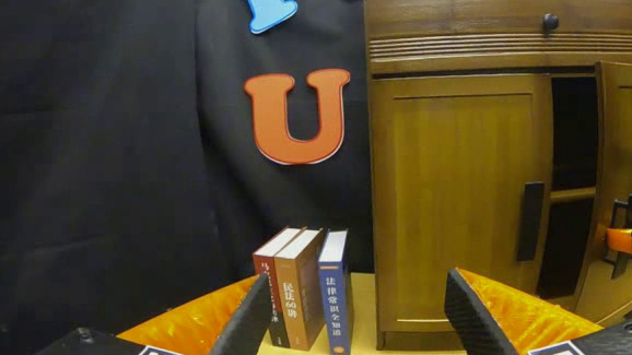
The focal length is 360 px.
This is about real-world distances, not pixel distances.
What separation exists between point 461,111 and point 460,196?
137 millimetres

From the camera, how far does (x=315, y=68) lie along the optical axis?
911 mm

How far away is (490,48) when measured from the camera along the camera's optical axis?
0.404 metres

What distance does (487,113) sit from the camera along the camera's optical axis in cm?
43.0

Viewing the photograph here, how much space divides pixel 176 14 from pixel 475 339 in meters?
0.967

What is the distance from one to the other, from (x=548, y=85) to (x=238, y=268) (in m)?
1.037

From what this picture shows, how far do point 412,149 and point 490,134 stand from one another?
0.113 metres

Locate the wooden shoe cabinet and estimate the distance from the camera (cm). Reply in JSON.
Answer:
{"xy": [521, 44], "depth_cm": 38.9}

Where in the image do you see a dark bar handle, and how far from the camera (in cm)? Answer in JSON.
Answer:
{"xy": [530, 220], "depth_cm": 43.9}

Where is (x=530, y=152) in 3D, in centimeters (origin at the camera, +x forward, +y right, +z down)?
(42.5, 30.0, -3.1)

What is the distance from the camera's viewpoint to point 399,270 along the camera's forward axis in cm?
53.0

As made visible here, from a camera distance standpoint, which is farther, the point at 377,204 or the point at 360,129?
the point at 360,129

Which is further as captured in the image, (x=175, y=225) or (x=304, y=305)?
(x=175, y=225)

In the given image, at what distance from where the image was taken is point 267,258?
1.856ft

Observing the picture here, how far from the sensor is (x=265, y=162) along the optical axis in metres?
1.001

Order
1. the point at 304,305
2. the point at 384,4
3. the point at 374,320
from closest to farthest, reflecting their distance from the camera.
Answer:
the point at 384,4, the point at 304,305, the point at 374,320

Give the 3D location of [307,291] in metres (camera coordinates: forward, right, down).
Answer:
(0.611, -0.020, 0.237)

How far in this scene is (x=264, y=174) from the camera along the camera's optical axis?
1008 millimetres

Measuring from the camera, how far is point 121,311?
68.9 centimetres
